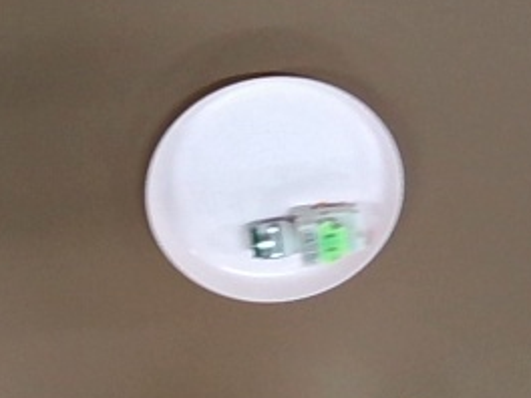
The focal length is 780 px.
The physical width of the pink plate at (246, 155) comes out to 19 centimeters.
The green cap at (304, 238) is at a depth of 57 centimeters.
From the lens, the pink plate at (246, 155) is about 56 centimeters away.
